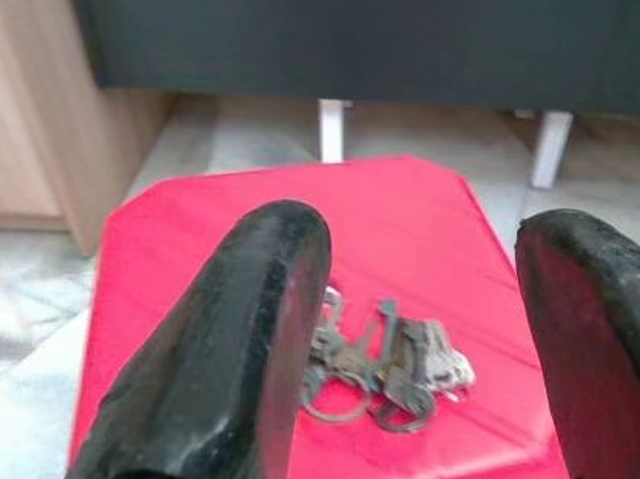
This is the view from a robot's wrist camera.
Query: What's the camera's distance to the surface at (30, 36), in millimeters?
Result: roughly 804 millimeters
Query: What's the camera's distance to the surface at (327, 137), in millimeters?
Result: roughly 1096 millimeters
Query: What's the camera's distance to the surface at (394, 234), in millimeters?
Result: roughly 416 millimeters
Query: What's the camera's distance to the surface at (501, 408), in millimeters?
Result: roughly 316 millimeters
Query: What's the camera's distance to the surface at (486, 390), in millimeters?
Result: roughly 324 millimeters
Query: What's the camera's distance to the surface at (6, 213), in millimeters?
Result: roughly 962 millimeters
